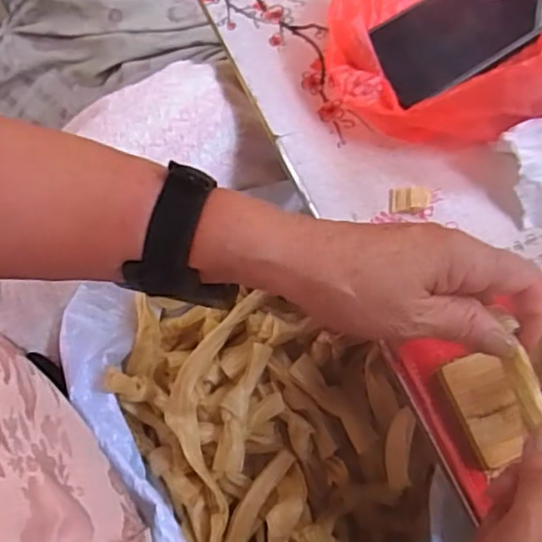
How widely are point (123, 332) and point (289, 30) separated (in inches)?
9.85

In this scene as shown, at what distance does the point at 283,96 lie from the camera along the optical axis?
1.472 ft

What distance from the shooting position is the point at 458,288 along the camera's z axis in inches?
11.96

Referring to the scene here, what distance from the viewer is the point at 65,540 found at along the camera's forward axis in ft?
0.823

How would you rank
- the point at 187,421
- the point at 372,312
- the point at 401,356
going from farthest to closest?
the point at 187,421
the point at 401,356
the point at 372,312

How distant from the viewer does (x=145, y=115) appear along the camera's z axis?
45.4 cm

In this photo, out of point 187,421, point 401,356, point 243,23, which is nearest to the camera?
point 401,356

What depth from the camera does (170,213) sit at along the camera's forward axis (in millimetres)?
296

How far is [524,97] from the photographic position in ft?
1.253

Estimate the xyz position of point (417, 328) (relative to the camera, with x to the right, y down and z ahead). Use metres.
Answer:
(0.069, 0.027, 0.295)

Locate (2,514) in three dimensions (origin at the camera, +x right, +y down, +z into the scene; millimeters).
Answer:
(-89, 81, 218)

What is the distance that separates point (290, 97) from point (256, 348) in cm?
17.7

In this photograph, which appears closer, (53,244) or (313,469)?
(53,244)

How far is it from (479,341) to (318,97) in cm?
22.0

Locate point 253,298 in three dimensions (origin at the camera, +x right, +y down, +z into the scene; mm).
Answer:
(-12, 20, 458)

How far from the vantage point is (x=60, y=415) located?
0.292m

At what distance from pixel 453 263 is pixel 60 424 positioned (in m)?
0.193

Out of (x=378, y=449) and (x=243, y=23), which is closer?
(x=378, y=449)

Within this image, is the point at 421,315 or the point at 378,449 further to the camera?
the point at 378,449

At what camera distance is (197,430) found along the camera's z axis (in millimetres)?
416

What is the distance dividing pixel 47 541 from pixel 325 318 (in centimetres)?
14.6

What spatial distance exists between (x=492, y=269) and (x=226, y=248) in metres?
0.125

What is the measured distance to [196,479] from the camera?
0.416m
